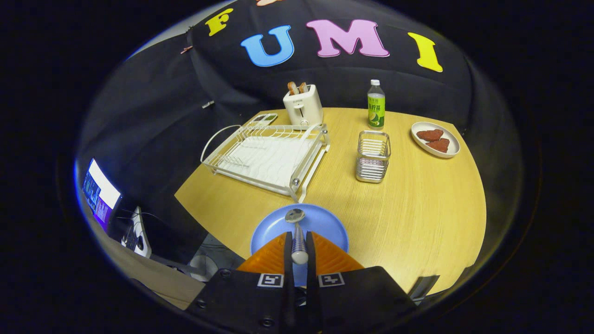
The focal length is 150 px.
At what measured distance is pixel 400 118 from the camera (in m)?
0.522

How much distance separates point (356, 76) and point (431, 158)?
544 mm

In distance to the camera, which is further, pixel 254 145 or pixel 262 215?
pixel 254 145

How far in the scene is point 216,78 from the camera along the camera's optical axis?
76.0 centimetres

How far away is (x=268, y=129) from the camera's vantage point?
0.681 m

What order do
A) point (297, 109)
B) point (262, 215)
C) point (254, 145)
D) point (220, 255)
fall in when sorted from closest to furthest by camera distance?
point (262, 215)
point (297, 109)
point (254, 145)
point (220, 255)

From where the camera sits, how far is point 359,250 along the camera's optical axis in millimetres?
249

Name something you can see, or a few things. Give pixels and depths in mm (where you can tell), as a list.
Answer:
- wire basket (372, 156)
- metal spoon (298, 235)
- green-labelled bottle (376, 104): 415 mm
- white plate (435, 139)
- white toaster (303, 106): 502 mm
- white dish rack (267, 157): 514 mm

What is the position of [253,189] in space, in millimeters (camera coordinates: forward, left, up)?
(440, 144, -58)

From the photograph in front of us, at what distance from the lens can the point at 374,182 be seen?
345 mm

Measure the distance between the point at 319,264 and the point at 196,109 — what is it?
1198 mm

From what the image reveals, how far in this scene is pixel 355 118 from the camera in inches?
23.22

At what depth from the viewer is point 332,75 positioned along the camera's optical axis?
0.593 metres

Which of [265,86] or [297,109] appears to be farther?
[265,86]

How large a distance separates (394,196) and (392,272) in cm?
20.0

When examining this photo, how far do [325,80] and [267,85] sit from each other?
1.172 ft

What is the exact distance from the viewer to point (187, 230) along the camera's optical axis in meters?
0.896

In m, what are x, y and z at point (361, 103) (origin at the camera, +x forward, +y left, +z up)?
(0.671, -0.312, 0.413)
